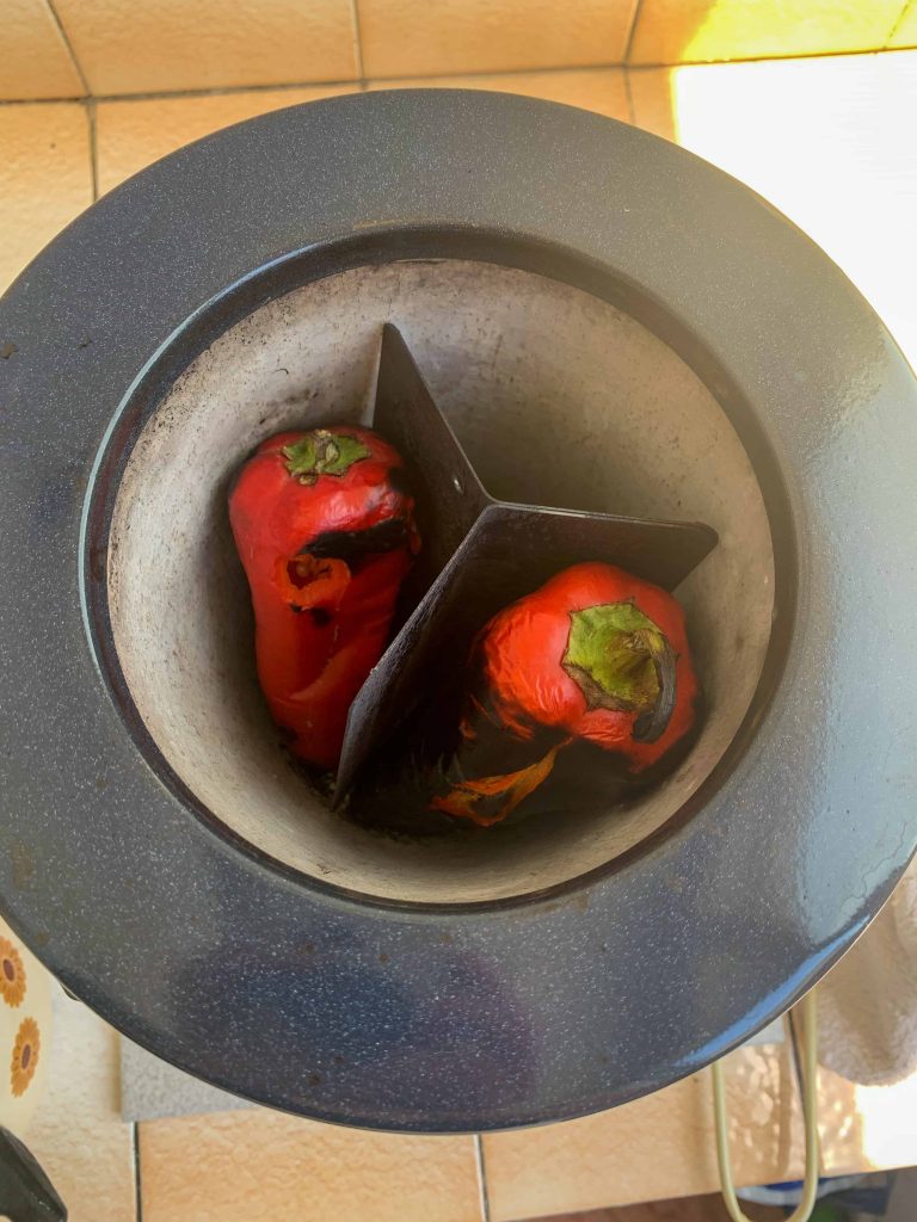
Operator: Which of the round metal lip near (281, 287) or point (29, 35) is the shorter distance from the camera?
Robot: round metal lip near (281, 287)
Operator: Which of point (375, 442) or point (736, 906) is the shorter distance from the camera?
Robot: point (736, 906)
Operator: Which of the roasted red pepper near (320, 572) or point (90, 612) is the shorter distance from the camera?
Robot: point (90, 612)
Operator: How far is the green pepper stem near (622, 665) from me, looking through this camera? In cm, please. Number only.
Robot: 42
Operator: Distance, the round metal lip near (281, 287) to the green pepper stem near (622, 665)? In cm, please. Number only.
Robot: 13
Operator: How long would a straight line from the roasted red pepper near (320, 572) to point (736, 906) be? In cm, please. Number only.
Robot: 15
